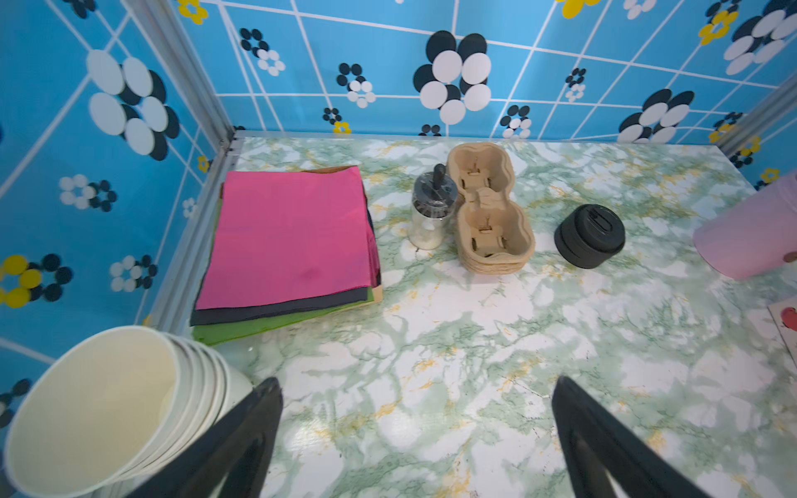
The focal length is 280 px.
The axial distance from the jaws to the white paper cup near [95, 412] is 69 mm.
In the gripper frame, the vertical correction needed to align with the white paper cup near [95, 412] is 116 mm down.
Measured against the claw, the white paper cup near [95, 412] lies left.
